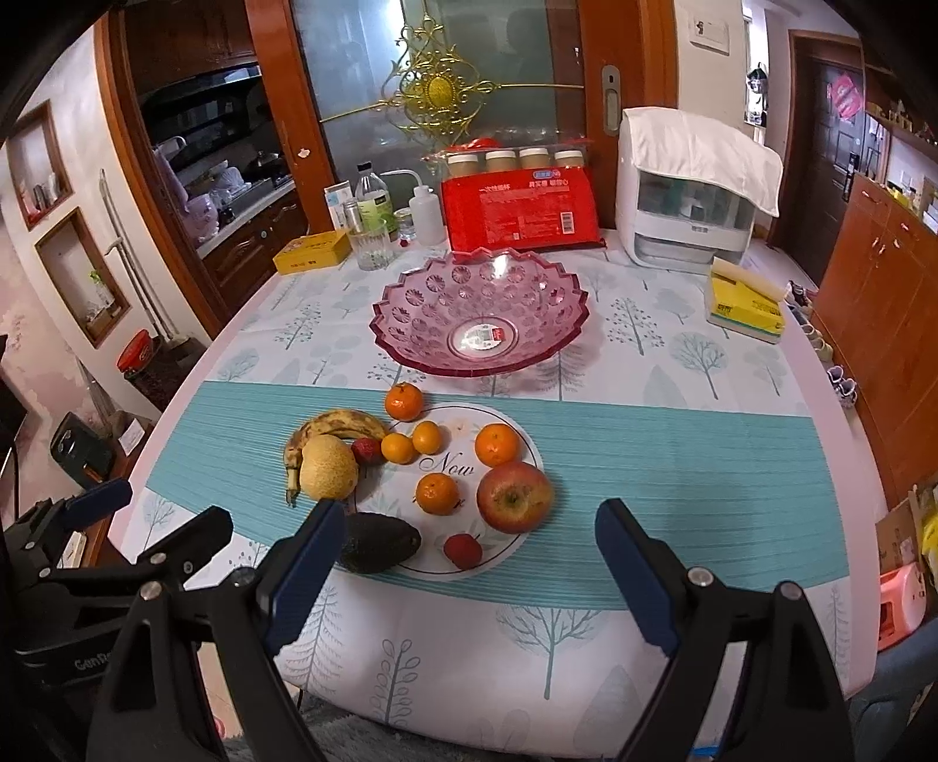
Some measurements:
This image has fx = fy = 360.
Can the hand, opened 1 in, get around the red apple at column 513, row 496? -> nope
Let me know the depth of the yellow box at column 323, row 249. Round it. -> about 69 cm
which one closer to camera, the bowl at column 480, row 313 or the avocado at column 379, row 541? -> the avocado
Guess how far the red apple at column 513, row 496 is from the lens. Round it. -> about 29 cm
